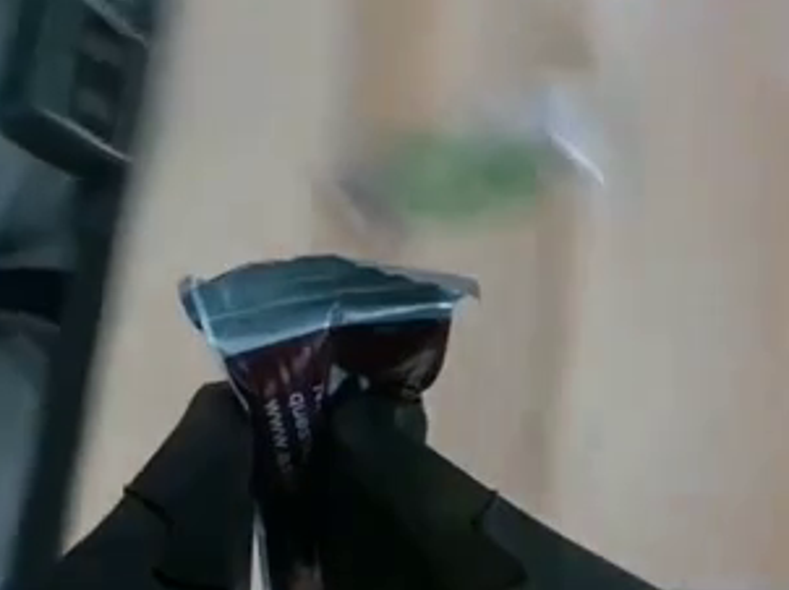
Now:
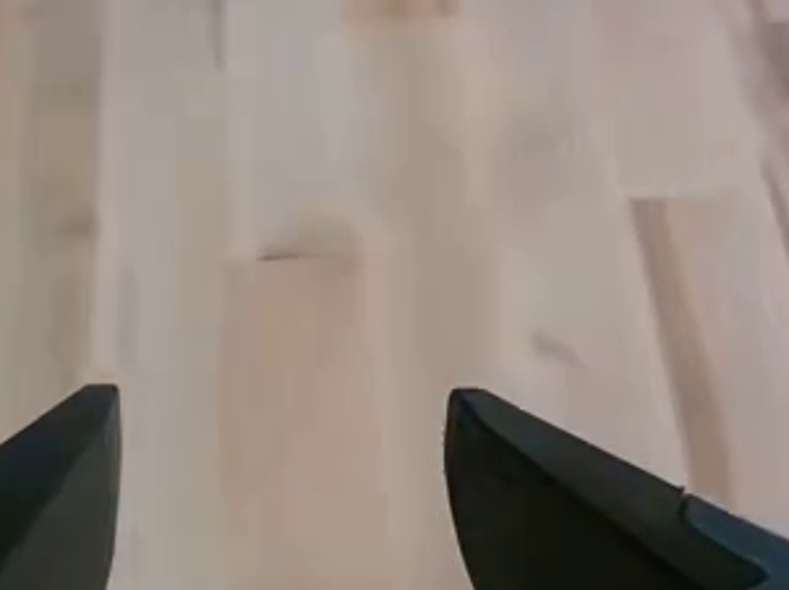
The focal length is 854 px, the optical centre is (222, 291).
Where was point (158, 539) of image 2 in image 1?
[670, 432]
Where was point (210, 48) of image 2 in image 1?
out of view
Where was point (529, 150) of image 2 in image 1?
out of view
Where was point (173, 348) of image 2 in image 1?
[700, 200]
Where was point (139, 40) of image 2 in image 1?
out of view
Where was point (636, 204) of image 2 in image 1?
out of view
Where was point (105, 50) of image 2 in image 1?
out of view
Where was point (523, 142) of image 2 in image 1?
out of view
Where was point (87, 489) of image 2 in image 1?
on the gripper
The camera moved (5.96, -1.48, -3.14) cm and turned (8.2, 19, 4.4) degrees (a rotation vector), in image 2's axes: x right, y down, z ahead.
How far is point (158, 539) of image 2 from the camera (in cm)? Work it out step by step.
Match in image 1: (670, 432)
Lens distortion: small
Corrected for the turn = (670, 432) rotated by (-8.2, -19, -4.4) degrees = (373, 517)
Shift in x = 373 - 158 = 215 px
Pixels from centre = 373 - 222 = 151 px
Depth = (focal length · move right - pixels from centre · move ahead) / shift = (854 · 5.96 - 151 · (-3.14)) / 215 = (5089.84 - (-474.14)) / 215 = 5563.98 / 215 = 25.9 cm
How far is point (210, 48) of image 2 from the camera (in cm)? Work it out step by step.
Match in image 1: out of view, so can't triangulate
Estimated depth ≈ 31.7 cm
